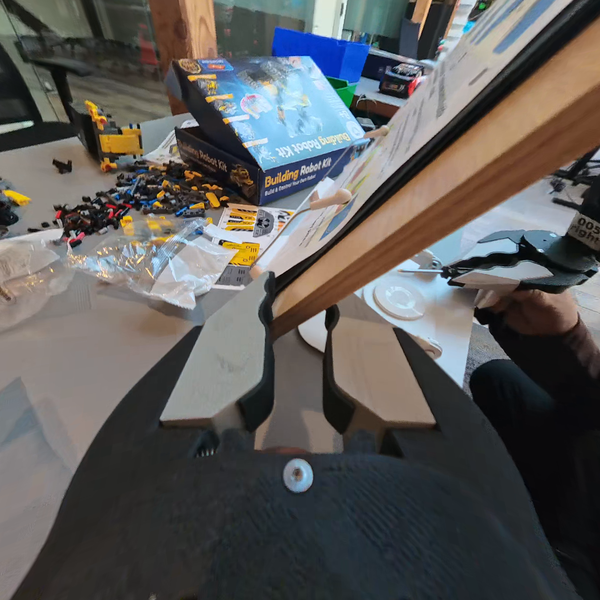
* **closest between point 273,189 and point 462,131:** point 462,131
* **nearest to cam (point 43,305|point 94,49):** point 43,305
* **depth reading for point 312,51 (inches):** 33.6
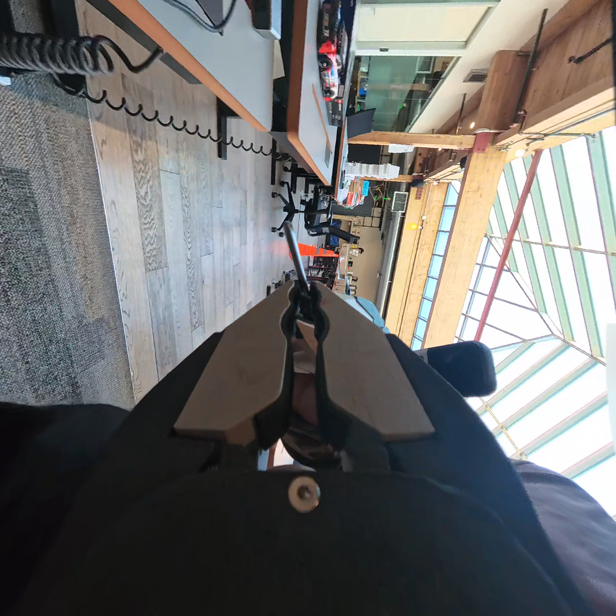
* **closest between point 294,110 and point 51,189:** point 294,110
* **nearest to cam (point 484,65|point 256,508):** point 256,508
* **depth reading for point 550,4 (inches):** 129.1
